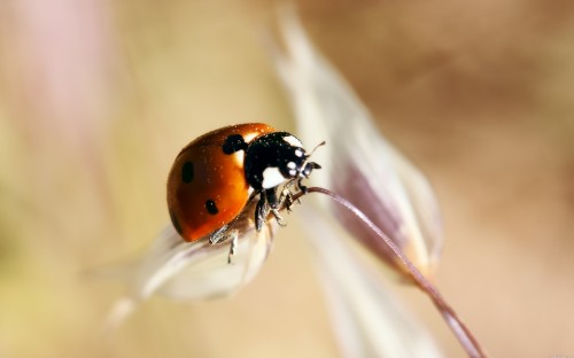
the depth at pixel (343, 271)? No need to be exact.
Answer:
69 millimetres.
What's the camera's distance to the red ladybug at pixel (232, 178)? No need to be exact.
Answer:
59 millimetres.
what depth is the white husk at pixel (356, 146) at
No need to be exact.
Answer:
66 millimetres.
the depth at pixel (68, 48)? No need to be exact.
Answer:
83 millimetres.
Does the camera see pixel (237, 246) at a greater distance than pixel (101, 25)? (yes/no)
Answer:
No.
